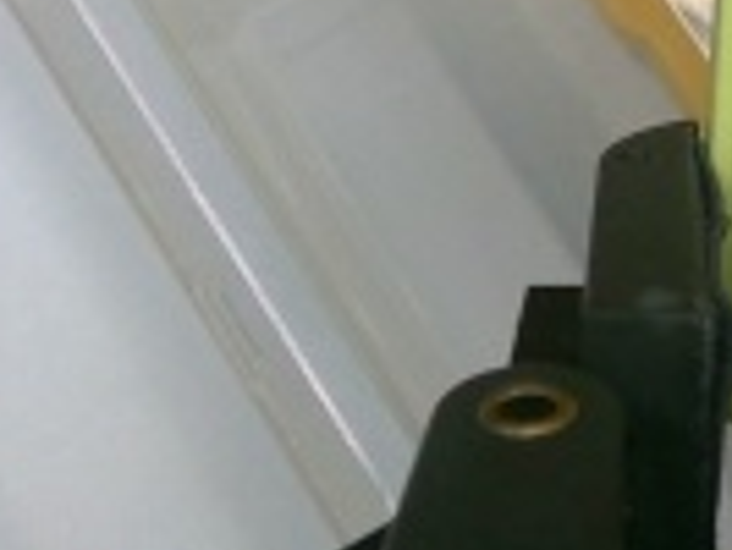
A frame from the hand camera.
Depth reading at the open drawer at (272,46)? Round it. Measured from the camera, the open drawer at (272,46) is 33 cm away.
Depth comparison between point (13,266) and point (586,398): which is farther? Ranking point (13,266) and point (586,398) by depth, the farther comes out as point (13,266).
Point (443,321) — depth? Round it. Point (443,321) sits 31 cm from the camera.
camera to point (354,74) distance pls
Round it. The depth of point (354,74) is 32 cm.
